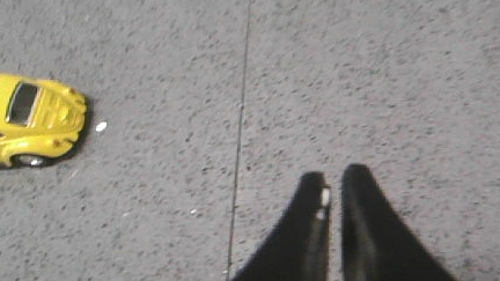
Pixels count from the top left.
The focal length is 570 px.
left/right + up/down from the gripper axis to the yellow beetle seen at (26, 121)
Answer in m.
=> To center the yellow beetle seen at (26, 121) on the tool axis, the gripper moves 0.163 meters to the left and 0.066 meters down.
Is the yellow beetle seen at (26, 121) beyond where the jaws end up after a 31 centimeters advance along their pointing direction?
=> No.
